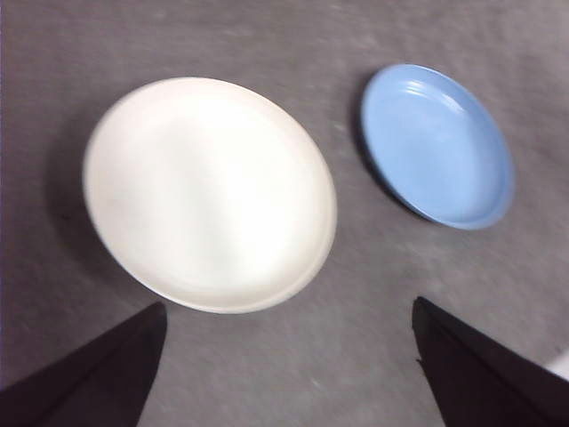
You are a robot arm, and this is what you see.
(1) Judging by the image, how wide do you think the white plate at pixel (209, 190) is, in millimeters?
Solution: 207 millimeters
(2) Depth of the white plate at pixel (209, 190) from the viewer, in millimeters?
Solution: 346 millimeters
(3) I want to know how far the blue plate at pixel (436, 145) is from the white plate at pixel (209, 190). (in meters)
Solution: 0.286 meters
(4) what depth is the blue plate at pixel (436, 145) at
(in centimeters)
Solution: 48.4 centimeters
